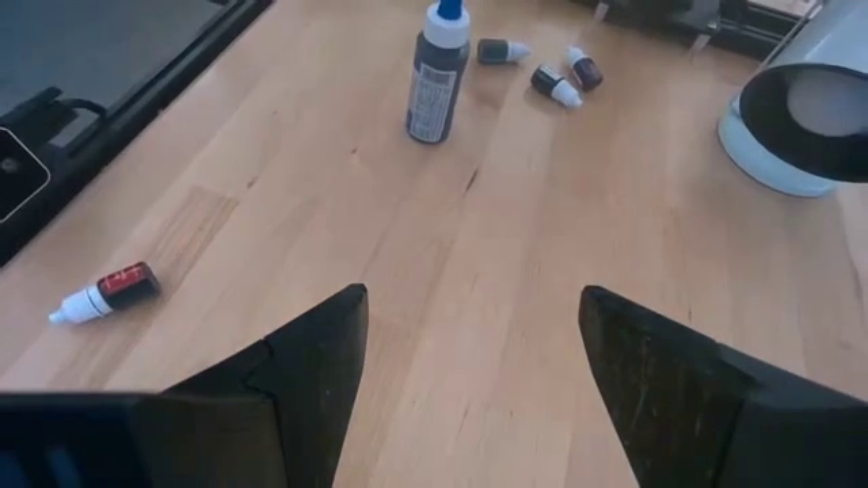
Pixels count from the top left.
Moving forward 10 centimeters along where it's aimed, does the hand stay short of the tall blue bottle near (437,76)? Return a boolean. true
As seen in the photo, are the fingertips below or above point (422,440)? above
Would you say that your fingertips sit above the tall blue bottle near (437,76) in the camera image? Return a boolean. false
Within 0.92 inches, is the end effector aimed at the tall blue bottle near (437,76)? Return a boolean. false
